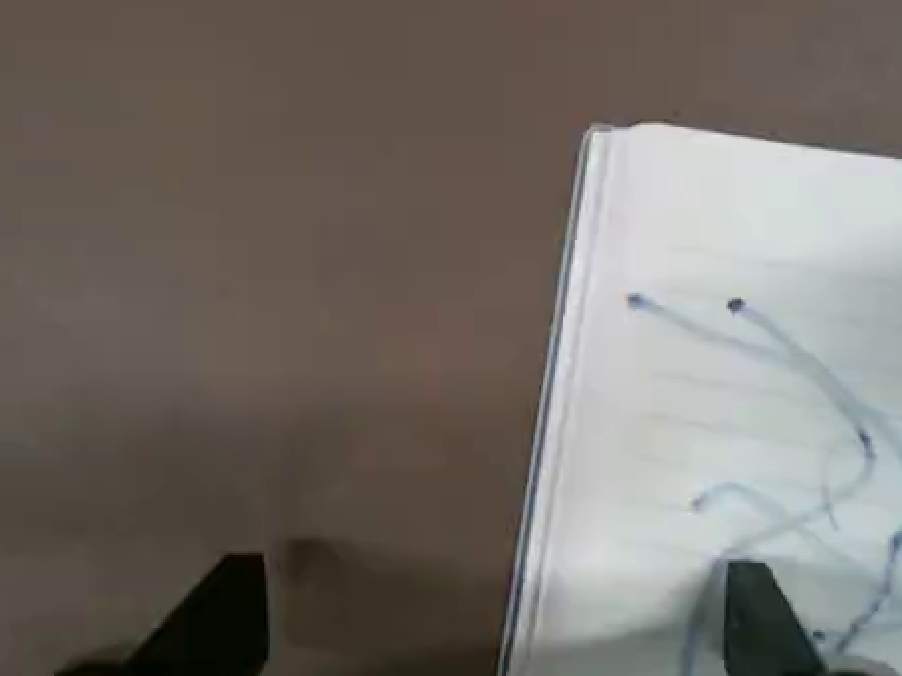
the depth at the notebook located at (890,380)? Estimated at 14.3 cm.
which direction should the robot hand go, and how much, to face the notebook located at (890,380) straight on Adjust 7.2 cm right and 4.0 cm up.
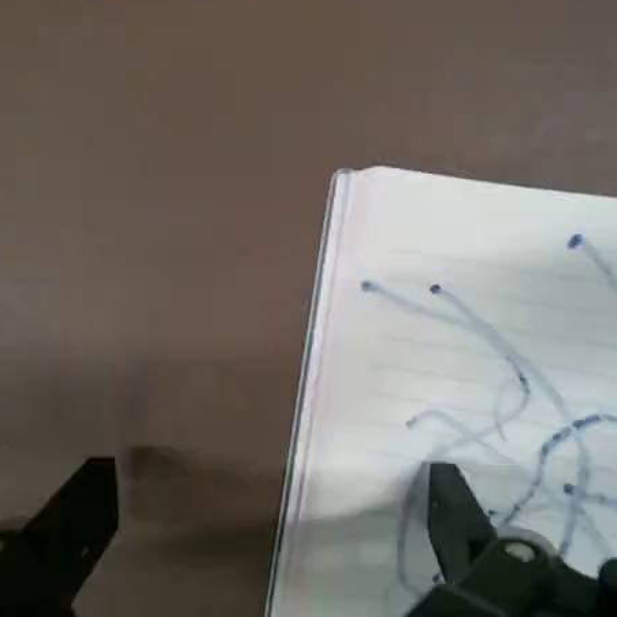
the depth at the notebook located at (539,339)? Estimated at 14.3 cm.
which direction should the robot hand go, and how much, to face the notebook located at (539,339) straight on Adjust 7.2 cm right and 4.0 cm up.
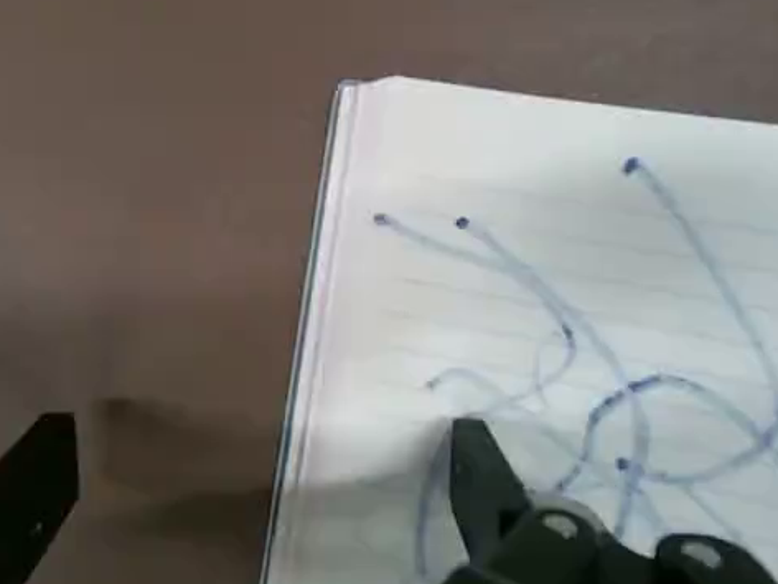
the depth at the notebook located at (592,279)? Estimated at 14.3 cm.
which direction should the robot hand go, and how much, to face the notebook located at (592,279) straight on Adjust 7.4 cm right and 3.8 cm up.
